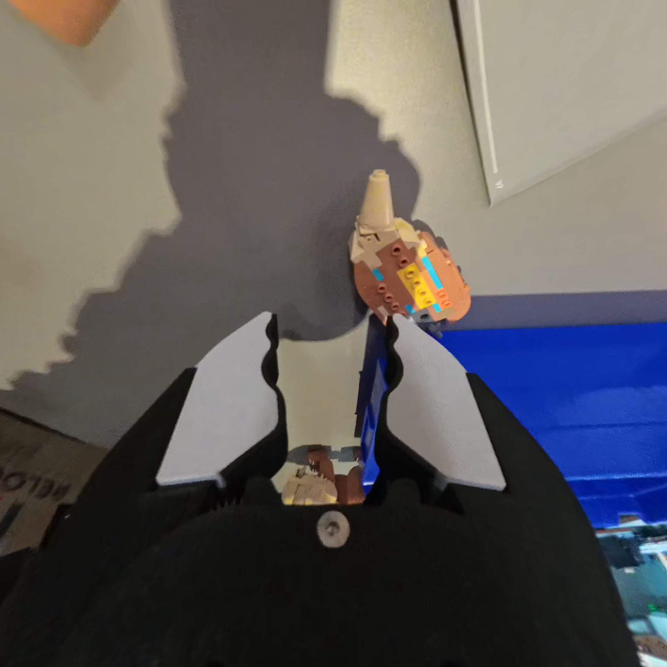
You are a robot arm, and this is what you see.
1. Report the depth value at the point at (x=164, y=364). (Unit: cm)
21.3 cm
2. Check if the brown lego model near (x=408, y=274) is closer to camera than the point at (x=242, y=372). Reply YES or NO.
NO
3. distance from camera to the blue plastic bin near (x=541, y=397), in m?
0.149 m
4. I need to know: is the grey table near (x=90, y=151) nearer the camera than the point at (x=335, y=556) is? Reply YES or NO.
NO
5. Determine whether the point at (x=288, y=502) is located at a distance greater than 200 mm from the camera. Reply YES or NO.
YES
